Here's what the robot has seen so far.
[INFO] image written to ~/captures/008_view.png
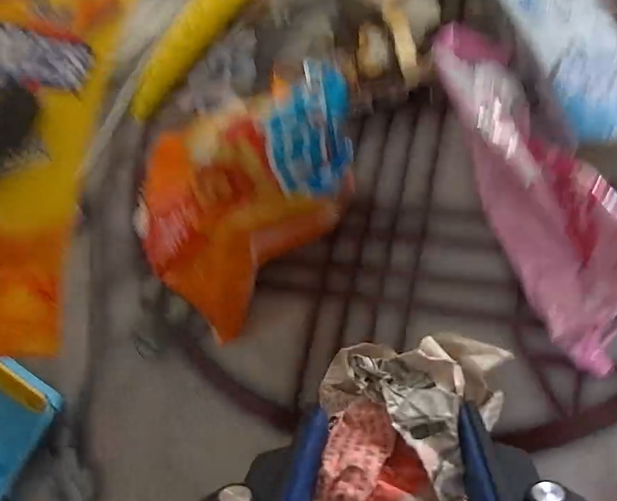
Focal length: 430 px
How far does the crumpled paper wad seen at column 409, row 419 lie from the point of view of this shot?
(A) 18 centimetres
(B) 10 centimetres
B
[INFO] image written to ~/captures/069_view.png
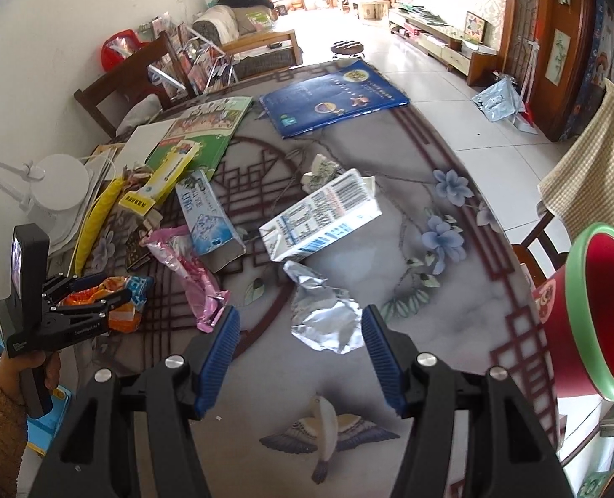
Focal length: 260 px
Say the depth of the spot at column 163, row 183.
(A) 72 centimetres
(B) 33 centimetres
B
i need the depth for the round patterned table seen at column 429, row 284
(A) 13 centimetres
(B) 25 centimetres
B
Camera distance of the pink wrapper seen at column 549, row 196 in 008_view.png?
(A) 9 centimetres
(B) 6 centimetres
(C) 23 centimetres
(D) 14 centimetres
D
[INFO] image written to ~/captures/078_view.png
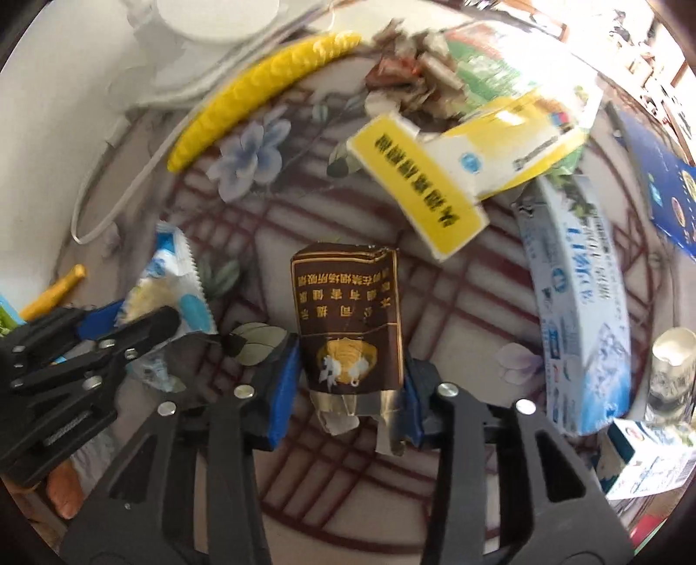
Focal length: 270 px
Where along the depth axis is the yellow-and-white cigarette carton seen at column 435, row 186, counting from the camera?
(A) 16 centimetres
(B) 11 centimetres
B
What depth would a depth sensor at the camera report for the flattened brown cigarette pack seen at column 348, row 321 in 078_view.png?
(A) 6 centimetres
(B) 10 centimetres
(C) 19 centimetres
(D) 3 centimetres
B
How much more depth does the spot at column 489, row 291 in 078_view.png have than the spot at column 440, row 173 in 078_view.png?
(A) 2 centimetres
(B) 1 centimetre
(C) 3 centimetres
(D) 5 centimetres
C
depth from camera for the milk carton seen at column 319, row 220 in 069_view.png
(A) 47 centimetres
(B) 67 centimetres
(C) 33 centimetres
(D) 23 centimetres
D
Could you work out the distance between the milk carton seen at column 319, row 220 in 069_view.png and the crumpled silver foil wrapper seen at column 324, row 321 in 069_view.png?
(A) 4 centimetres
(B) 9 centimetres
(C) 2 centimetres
B
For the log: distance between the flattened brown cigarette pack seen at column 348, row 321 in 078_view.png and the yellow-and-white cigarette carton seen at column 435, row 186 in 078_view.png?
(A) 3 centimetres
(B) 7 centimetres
B
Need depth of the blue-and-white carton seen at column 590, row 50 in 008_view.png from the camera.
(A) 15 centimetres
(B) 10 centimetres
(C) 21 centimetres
A
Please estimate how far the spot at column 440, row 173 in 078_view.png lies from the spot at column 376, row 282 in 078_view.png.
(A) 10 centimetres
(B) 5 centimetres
B
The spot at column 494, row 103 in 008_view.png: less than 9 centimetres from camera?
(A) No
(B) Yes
A
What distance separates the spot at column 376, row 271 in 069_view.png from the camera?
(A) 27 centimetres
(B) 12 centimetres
A
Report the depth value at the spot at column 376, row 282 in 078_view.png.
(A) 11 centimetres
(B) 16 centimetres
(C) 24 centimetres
A
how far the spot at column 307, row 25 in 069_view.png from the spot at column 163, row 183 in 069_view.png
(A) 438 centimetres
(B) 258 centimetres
A
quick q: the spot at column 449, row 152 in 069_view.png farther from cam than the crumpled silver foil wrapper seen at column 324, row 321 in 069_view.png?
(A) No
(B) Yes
B
